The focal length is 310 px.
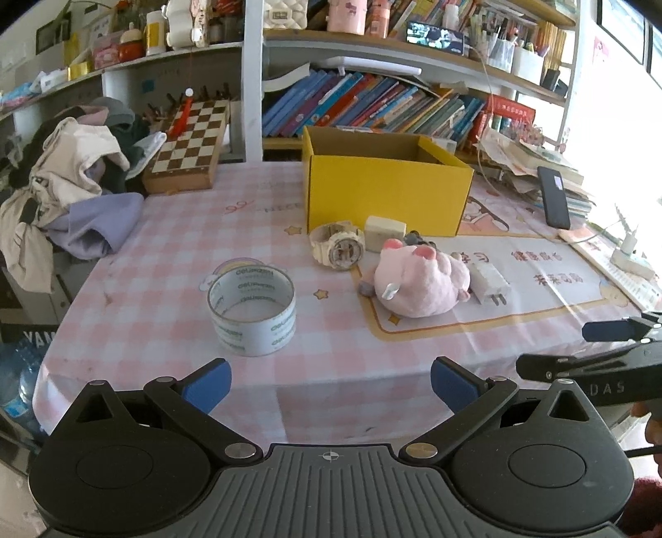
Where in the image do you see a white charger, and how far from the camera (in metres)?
(488,282), 0.339 metres

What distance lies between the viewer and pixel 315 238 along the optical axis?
0.409 meters

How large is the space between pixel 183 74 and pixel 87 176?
577mm

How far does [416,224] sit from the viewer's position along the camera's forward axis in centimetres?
44.1

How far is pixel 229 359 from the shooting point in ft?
0.861

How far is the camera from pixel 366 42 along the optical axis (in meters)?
0.549

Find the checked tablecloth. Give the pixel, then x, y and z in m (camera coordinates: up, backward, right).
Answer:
(165, 265), at (0.027, -0.360, -0.216)

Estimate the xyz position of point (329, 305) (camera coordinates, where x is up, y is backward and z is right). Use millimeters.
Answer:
(-21, -328, -2)

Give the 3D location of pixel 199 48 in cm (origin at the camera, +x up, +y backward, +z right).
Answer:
(54.0, -50.1, -30.3)

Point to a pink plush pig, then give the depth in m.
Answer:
[420, 281], 0.268 m

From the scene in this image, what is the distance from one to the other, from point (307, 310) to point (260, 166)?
18.50 inches

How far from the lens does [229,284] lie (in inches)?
11.64

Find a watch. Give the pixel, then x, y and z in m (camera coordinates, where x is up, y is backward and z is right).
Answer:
(338, 246), at (0.045, -0.357, 0.007)

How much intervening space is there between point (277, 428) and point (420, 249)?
23.0 cm

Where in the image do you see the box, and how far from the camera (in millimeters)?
(387, 194), 405 millimeters

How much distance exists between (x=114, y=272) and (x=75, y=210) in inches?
5.88

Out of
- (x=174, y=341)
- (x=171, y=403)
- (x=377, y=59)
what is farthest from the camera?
(x=377, y=59)

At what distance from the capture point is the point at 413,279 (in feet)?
0.884

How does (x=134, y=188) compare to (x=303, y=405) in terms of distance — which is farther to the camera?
(x=134, y=188)

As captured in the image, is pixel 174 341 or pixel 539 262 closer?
pixel 174 341

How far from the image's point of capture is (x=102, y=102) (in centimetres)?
47.4

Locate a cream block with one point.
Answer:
(384, 231)

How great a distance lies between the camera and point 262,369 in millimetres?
258
